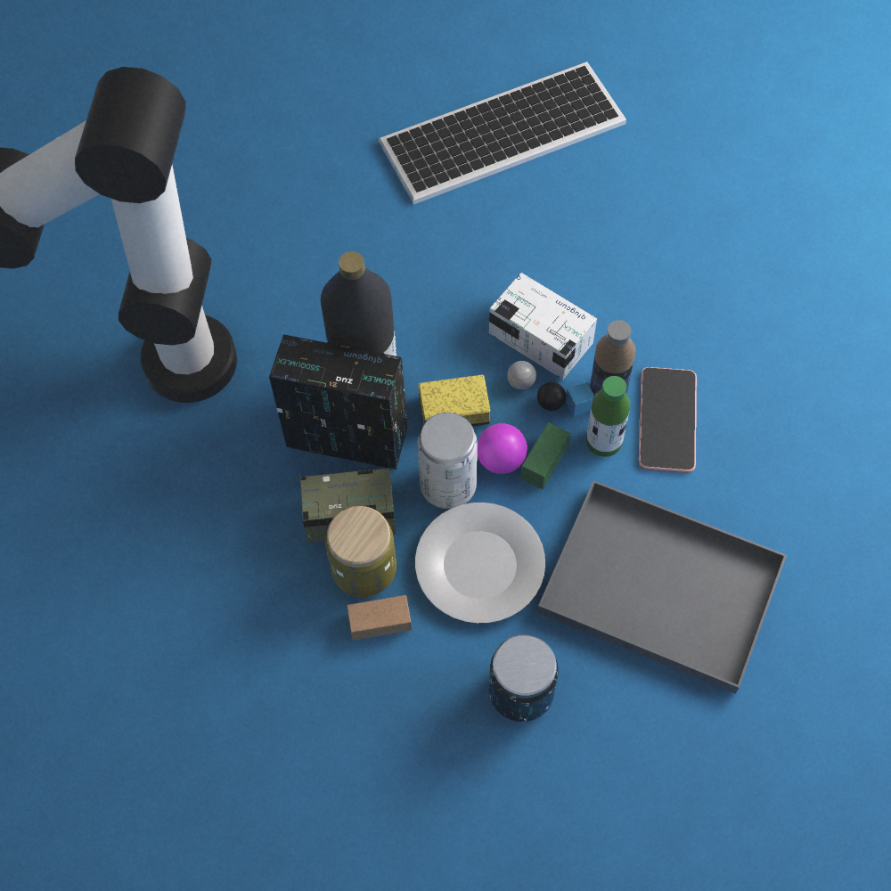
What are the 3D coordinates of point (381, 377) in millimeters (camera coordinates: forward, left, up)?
(1698, 79, 84)

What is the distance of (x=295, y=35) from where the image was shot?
221.4 centimetres

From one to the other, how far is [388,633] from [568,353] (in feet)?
1.469

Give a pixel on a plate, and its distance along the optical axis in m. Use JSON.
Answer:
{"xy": [480, 562], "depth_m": 1.784}

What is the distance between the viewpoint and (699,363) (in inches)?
75.70

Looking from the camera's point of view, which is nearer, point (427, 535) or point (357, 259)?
point (357, 259)

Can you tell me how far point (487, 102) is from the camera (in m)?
2.126

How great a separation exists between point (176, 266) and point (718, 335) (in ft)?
2.506

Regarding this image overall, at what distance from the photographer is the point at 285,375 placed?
170.1 centimetres

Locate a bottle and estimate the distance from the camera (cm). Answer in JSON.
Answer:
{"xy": [608, 418], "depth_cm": 176.4}

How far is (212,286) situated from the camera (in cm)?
199.2

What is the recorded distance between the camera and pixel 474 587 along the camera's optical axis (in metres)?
1.768

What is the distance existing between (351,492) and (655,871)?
0.590m

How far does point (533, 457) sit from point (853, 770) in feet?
1.817

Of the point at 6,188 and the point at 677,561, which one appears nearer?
the point at 6,188

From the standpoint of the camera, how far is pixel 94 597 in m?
1.773

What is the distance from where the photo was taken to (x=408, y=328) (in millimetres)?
1955

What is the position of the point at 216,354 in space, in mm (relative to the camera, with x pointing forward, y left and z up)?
(1899, 315, 126)

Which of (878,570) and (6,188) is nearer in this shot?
(6,188)
